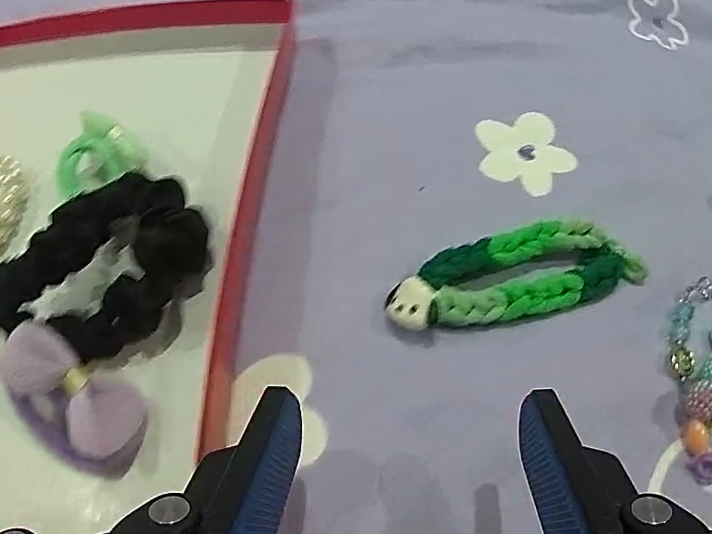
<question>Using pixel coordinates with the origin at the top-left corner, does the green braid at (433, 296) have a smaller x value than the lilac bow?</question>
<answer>no</answer>
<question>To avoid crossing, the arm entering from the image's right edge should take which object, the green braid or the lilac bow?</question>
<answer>the green braid</answer>
